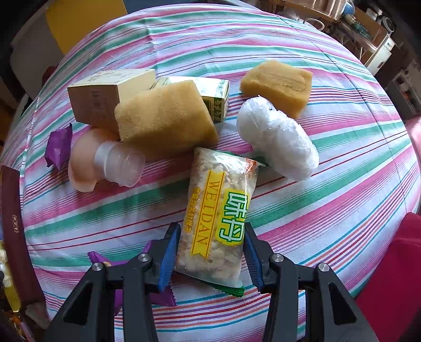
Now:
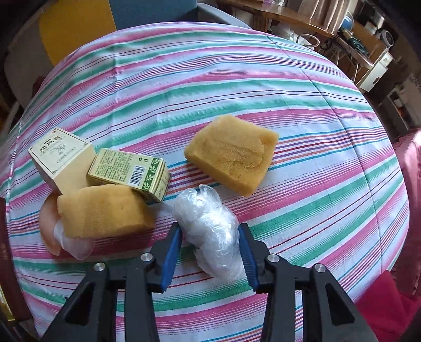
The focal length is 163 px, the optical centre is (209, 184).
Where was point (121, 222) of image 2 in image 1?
[203, 112]
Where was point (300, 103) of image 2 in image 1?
[317, 65]
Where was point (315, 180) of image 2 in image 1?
[341, 118]
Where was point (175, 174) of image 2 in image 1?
[232, 102]
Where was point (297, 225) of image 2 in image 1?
[337, 147]
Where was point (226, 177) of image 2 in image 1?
[282, 94]
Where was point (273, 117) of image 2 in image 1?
hidden
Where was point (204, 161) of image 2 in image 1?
[261, 85]
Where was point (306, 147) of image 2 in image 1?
[330, 94]
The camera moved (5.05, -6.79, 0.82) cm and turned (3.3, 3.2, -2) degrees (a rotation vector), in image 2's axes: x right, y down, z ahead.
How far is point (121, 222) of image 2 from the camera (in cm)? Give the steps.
In image 1: (203, 112)
Lens distortion: too large to triangulate
Estimated depth: about 9.5 cm
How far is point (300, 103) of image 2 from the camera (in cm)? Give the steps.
In image 1: (317, 65)
Lens distortion: too large to triangulate
Estimated depth: about 18.4 cm
